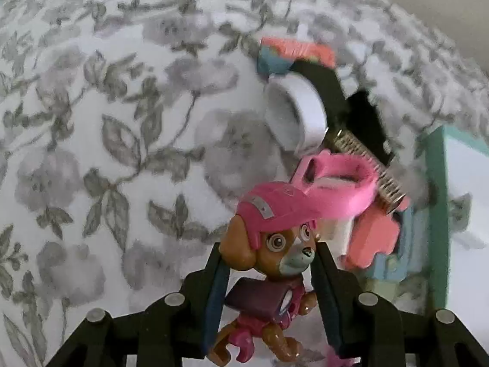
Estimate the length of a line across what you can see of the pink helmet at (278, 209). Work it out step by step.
Physical size ≈ 2.9 cm
Edge pixels: (244, 221), (310, 199)
Size in the image = √((310 − 244)² + (221 − 199)²) = 70 px
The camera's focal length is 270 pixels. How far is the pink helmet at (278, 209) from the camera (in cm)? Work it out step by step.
Depth = focal length × physical size ÷ size in the image = 270 × 2.9 ÷ 70 = 11.2 cm
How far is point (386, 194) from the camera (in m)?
0.17
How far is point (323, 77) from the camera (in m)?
0.20
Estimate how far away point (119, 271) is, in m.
0.15
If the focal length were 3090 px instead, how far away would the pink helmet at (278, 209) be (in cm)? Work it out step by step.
Depth = focal length × physical size ÷ size in the image = 3090 × 2.9 ÷ 70 = 128.0 cm
